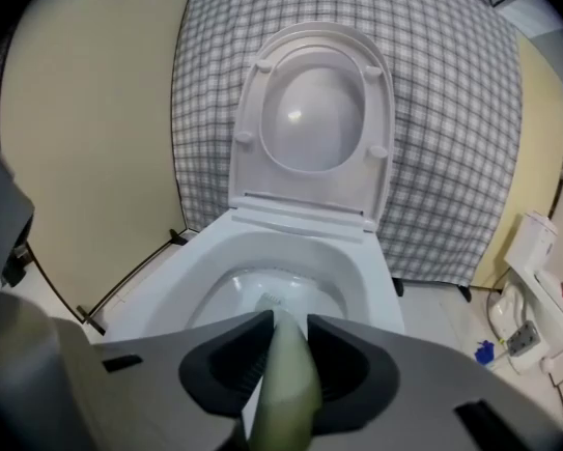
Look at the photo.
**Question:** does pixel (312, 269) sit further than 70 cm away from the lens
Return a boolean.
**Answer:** false

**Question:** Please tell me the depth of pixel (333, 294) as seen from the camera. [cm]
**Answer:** 31.5 cm

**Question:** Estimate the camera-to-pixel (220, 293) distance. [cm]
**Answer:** 31.1 cm

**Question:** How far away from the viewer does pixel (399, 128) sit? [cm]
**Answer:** 43.1 cm

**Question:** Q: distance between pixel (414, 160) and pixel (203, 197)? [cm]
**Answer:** 103.8 cm

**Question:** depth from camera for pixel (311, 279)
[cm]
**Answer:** 35.7 cm

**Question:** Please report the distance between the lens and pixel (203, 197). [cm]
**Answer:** 86.1 cm

